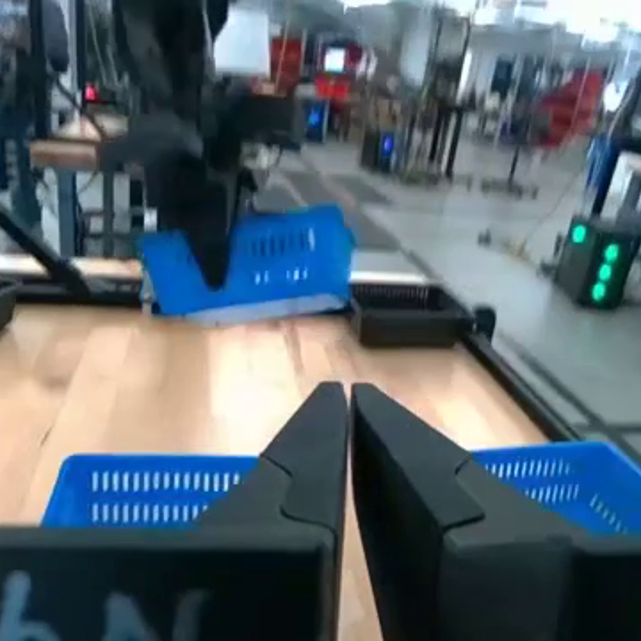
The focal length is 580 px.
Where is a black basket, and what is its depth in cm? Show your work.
Location: (406, 314)
Opposite edges: (353, 315), (467, 315)
Size in pixels = 467 - 353 = 114 px
Real size ≈ 15.2 cm
Depth = focal length × real size / size in pixels = 580 × 15.2 / 114 = 77.3 cm
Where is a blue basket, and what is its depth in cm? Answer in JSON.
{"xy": [141, 490], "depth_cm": 39.3}
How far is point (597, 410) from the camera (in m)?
2.388
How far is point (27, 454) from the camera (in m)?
0.475
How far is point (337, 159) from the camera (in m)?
6.267
